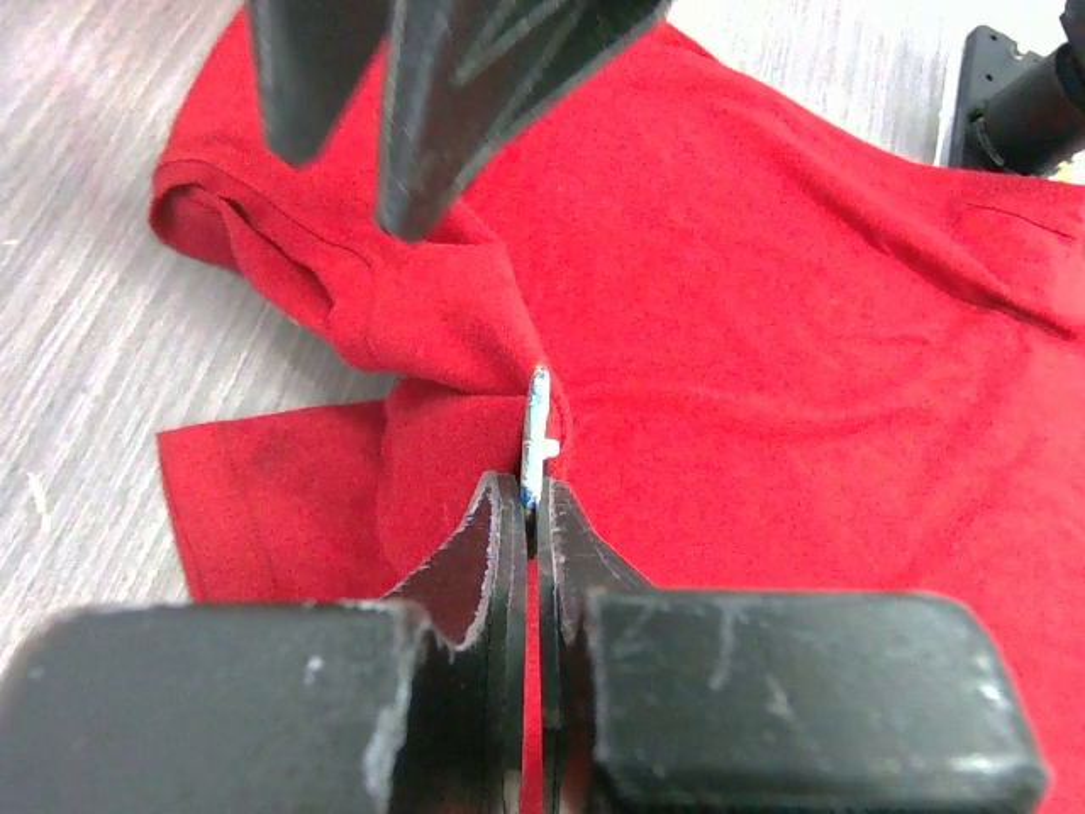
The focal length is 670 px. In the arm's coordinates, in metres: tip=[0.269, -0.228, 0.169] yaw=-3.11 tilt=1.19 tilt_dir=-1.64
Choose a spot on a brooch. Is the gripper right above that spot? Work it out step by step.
Brooch: at (538, 433)
Where the gripper would land: (529, 492)
Gap right in the image ~ -0.003 m
Gap up in the image ~ 0.008 m
Image right, in the arm's axes = (cos(yaw), sin(yaw)) = (cos(-3.11), sin(-3.11)) = (-1.000, -0.032)
Image up, in the arm's axes = (-sin(yaw), cos(yaw)) = (0.032, -1.000)
Move = gap right * image right + gap up * image up = -0.003 * (-1.000, -0.032) + 0.008 * (0.032, -1.000) = (0.003, -0.008) m
Goal = tip + move = (0.269, -0.228) + (0.003, -0.008) = (0.272, -0.236) m
Distance to move = sqrt(0.003**2 + (-0.008)**2) = 0.009 m
Lined up (within 0.02 m)? 0.009 < 0.02, so yes
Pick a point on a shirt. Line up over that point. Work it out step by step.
Shirt: at (763, 340)
Where the gripper would land: (529, 492)
Gap right in the image ~ 0.165 m
Gap up in the image ~ 0.118 m
Image right, in the arm's axes = (cos(yaw), sin(yaw)) = (cos(-3.11), sin(-3.11)) = (-1.000, -0.032)
Image up, in the arm's axes = (-sin(yaw), cos(yaw)) = (0.032, -1.000)
Move = gap right * image right + gap up * image up = 0.165 * (-1.000, -0.032) + 0.118 * (0.032, -1.000) = (-0.161, -0.123) m
Goal = tip + move = (0.269, -0.228) + (-0.161, -0.123) = (0.108, -0.351) m
Distance to move = sqrt((-0.161)**2 + (-0.123)**2) = 0.203 m
Already lined up (within 0.02 m)? 0.203 >= 0.02, so no
